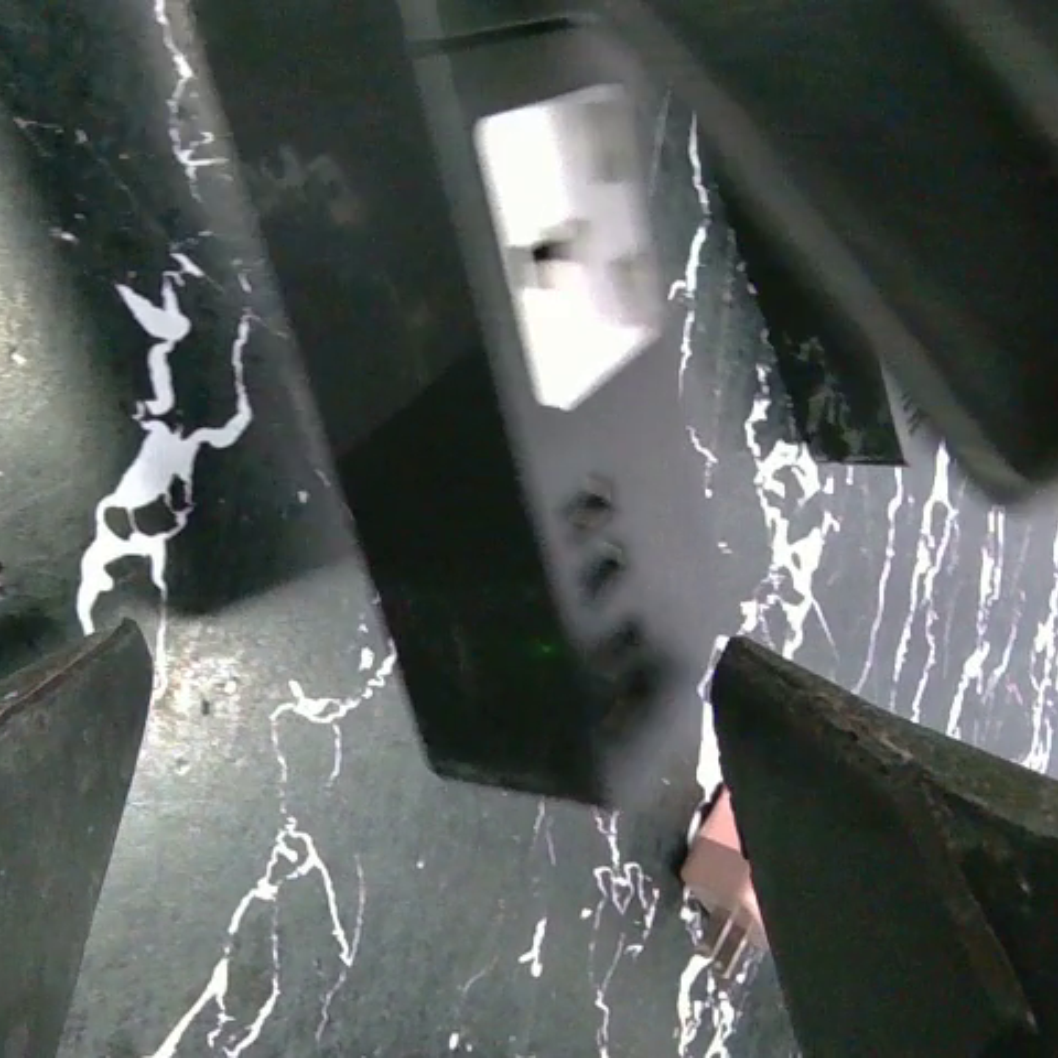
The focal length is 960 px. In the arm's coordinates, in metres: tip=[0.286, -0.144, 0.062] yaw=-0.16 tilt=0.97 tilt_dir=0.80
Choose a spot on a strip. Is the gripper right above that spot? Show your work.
Strip: at (490, 571)
Spot straight below the gripper: (421, 651)
Gap right in the picture ≈ -0.008 m (as if seen from straight overhead; perspective puts the point's pixel right of the landing spot)
Gap up in the picture ≈ 0.016 m
Picture right, in the arm's axes = (cos(yaw), sin(yaw)) = (cos(-0.16), sin(-0.16)) = (0.987, -0.159)
Picture up, in the arm's axes = (-sin(yaw), cos(yaw)) = (0.159, 0.987)
Move = gap right × picture right + gap up × picture up = -0.008 × (0.987, -0.159) + 0.016 × (0.159, 0.987) = (-0.005, 0.017) m
Target = tip + move = (0.286, -0.144) + (-0.005, 0.017) = (0.281, -0.127) m
Length of the move = √((-0.005)² + 0.017²) = 0.018 m
Lined up (within 0.02 m)? 0.018 < 0.02, so yes
